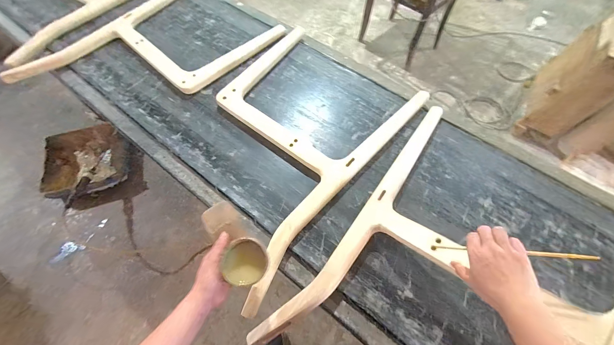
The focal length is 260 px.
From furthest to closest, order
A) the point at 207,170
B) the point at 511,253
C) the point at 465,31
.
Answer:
the point at 465,31 > the point at 207,170 > the point at 511,253

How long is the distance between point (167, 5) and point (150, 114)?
54.5 cm

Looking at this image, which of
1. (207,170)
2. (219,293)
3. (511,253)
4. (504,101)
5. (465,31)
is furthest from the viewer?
(465,31)

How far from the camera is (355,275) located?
60.0 cm

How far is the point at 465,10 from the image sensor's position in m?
2.189

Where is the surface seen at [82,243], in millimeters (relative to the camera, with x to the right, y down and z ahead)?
(-1094, 346, 1290)

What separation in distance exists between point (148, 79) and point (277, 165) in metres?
0.550

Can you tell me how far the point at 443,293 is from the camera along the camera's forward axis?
0.588m

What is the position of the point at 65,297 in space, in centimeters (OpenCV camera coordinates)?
(-108.2, 56.0, 118.3)

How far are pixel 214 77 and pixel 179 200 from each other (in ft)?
2.854

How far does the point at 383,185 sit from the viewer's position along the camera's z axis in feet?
2.192

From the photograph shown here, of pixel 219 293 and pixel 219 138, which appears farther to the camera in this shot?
pixel 219 138

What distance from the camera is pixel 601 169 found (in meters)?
1.476

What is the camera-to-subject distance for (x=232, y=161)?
2.415 feet

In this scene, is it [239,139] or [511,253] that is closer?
[511,253]

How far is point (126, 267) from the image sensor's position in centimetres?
124.7

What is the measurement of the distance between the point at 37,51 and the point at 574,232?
5.604 ft

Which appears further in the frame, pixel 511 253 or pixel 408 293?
pixel 408 293

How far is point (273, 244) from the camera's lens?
1.994ft

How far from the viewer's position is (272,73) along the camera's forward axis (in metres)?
0.879

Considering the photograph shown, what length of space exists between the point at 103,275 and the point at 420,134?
1480 millimetres

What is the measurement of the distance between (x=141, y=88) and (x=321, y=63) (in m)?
0.601

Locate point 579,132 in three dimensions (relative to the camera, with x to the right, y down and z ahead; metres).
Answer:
(1.385, -0.205, 1.344)
